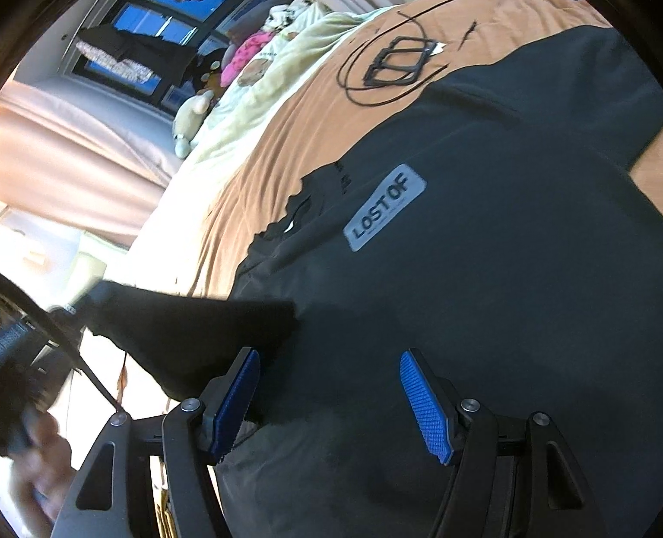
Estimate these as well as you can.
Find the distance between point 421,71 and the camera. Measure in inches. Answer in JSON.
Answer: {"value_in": 13.3}
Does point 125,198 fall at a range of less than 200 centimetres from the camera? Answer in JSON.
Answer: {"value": true}
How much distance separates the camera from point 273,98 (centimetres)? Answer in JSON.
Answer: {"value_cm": 76.6}
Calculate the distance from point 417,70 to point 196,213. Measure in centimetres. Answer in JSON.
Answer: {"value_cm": 82.9}
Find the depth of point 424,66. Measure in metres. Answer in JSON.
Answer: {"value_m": 0.334}
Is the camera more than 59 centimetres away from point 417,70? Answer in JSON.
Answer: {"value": false}
